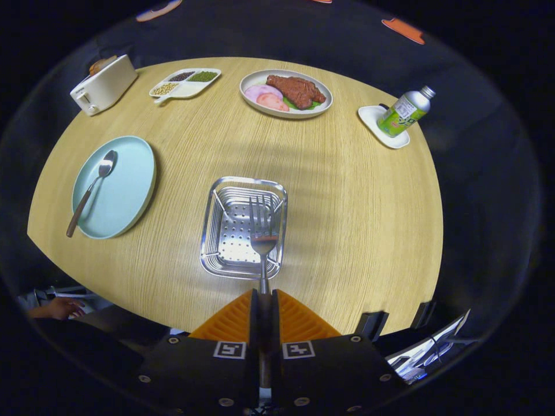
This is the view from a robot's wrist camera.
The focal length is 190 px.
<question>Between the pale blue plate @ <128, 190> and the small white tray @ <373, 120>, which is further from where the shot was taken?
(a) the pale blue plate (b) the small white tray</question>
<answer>b</answer>
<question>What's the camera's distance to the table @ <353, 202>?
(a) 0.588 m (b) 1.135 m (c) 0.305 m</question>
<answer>c</answer>
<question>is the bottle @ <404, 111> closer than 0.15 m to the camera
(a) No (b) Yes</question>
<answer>a</answer>
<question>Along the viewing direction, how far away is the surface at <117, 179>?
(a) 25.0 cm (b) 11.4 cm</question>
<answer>a</answer>
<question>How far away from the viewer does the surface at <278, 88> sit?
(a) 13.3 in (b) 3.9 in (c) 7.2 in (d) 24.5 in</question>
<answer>a</answer>
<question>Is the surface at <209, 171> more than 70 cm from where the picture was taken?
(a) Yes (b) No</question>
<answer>b</answer>
